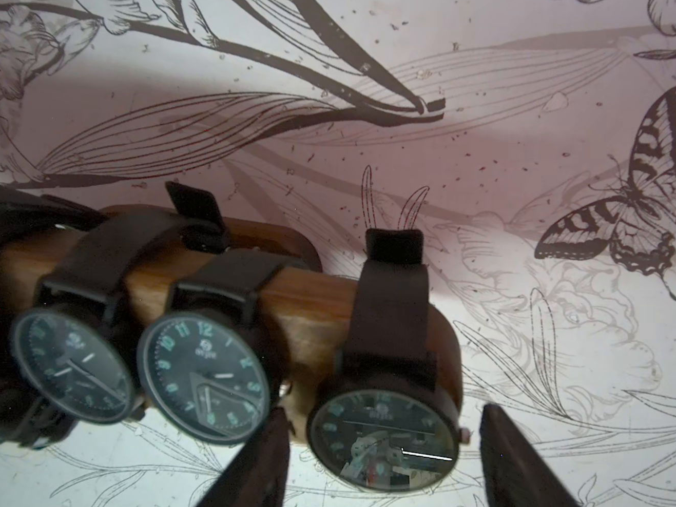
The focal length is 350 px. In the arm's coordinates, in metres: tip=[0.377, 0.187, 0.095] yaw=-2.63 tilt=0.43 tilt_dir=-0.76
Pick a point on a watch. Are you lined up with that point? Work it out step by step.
Watch: pixel (382, 441)
Spot straight below the gripper: (386, 428)
Gap right in the image ≈ 0.000 m
Gap up in the image ≈ 0.000 m
Image right, in the arm's axes = (cos(yaw), sin(yaw)) = (cos(-2.63), sin(-2.63)) = (-0.872, -0.490)
Image up, in the arm's axes = (-sin(yaw), cos(yaw)) = (0.490, -0.872)
Move = gap right * image right + gap up * image up = 0.000 * (-0.872, -0.490) + 0.000 * (0.490, -0.872) = (0.000, 0.000) m
New position = tip + move = (0.377, 0.187) + (0.000, 0.000) = (0.377, 0.187) m
Distance to move = sqrt(0.000^2 + 0.000^2) = 0.000 m
Lined up (within 0.02 m)? 0.000 < 0.02, so yes
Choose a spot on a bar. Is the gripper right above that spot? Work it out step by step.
Bar: pixel (304, 301)
Spot straight below the gripper: (386, 428)
Gap right in the image ≈ -0.022 m
Gap up in the image ≈ 0.033 m
Image right, in the arm's axes = (cos(yaw), sin(yaw)) = (cos(-2.63), sin(-2.63)) = (-0.872, -0.490)
Image up, in the arm's axes = (-sin(yaw), cos(yaw)) = (0.490, -0.872)
Move = gap right * image right + gap up * image up = -0.022 * (-0.872, -0.490) + 0.033 * (0.490, -0.872) = (0.035, -0.018) m
New position = tip + move = (0.377, 0.187) + (0.035, -0.018) = (0.412, 0.169) m
Distance to move = sqrt(0.035^2 + (-0.018)^2) = 0.039 m
Lined up (within 0.02 m)? 0.039 >= 0.02, so no
